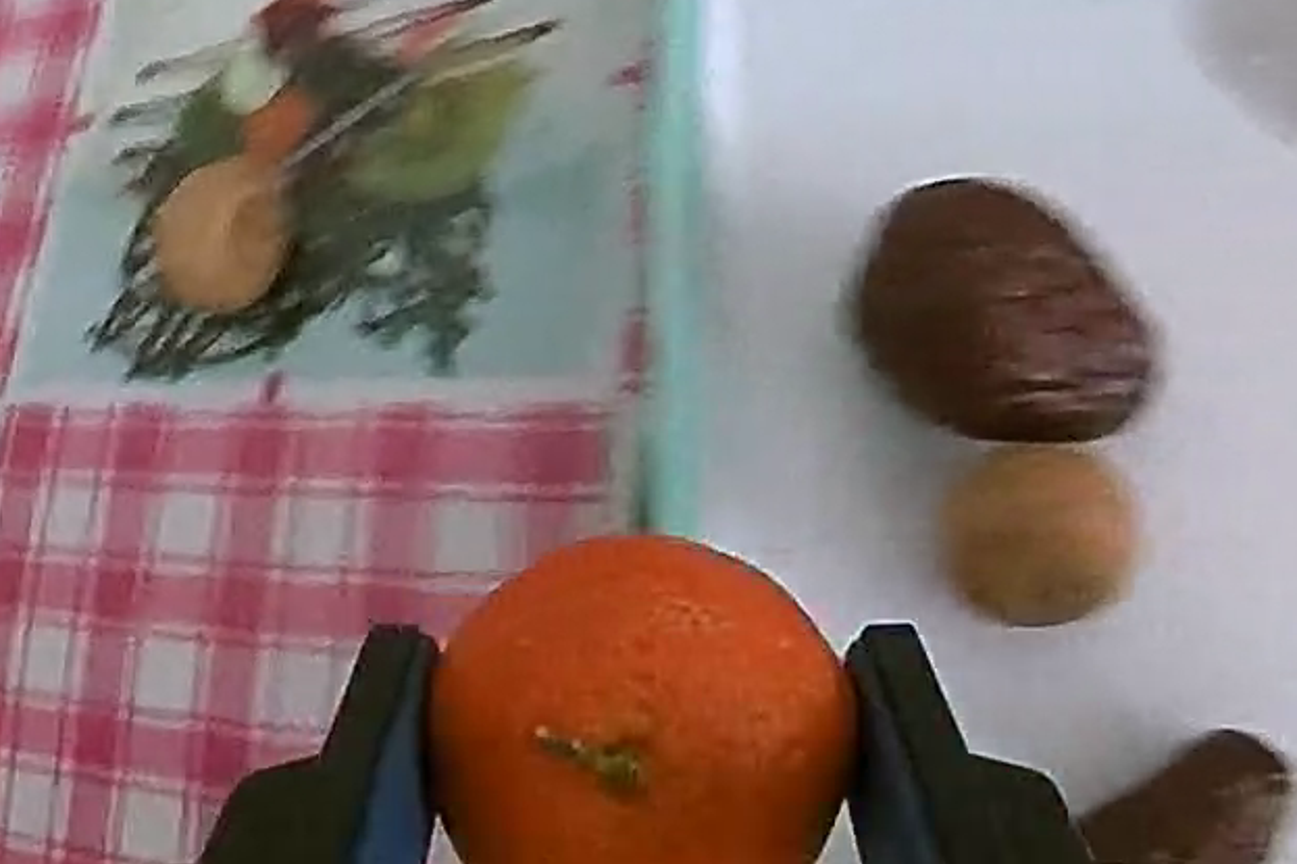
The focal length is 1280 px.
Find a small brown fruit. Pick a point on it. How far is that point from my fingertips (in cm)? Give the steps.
Where the fingertips would meet: at (640, 685), depth ≈ 12.9 cm
Small brown fruit: at (1033, 534), depth ≈ 15.1 cm
Ahead = object depth - fingertip depth = 15.1 - 12.9 = 2.2 cm
Right of the fingertips ≈ 4.9 cm
Down from the fingertips ≈ -1.2 cm
Total distance = √(ahead² + right² + down²) = √(2.2² + 4.9² + (-1.2)²) = 5.5 cm
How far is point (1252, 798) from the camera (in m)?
0.136
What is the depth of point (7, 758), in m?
0.192
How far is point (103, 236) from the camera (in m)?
0.229
